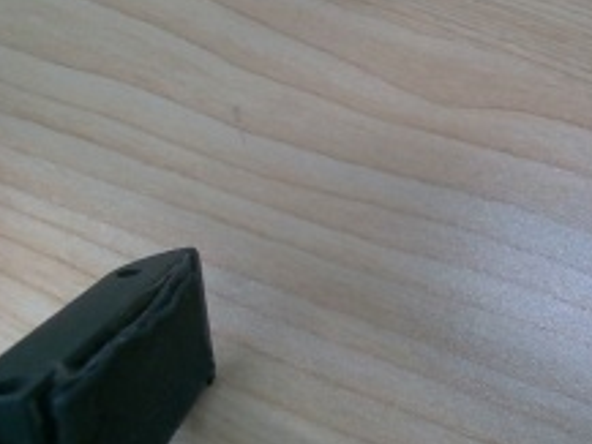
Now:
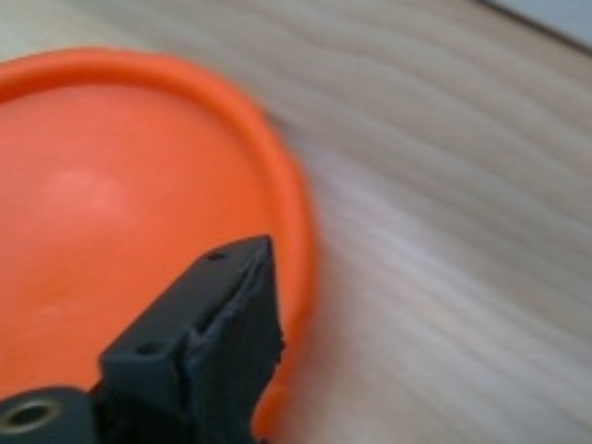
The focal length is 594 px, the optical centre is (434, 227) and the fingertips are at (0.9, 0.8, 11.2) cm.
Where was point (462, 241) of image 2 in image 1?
[108, 183]
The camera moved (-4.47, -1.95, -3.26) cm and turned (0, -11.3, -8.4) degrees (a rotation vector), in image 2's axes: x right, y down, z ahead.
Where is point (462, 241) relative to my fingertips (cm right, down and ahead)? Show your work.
Match in image 1: (108, 183)
Lens distortion: small
Without the rotation = (108, 183) rotated by (0, 11.3, 8.4) degrees = (256, 151)
Parallax in x = 256 - 462 = -206 px
Pixels from centre = 256 - 434 = -178 px
Depth = (focal length * move right - pixels from centre * move ahead) / parallax = (594 * (-4.47) - (-178) * (-3.26)) / (-206) = (-2655.18 - 580.28) / (-206) = -3235.46 / (-206) = 15.7 cm
Right of the camera = (x - centre x) * depth / focal length = (462 - 434) * 15.7 / 594 = 0.7 cm
Down from the camera = (y - centre y) * depth / focal length = (241 - 227) * 15.7 / 594 = 0.4 cm
From the fingertips = (right, down, depth) - fingertips = (0.7, 0.4, 15.7) - (0.9, 0.8, 11.2) = (-0.2, -0.4, 4.5) cm
Between the fingers? no
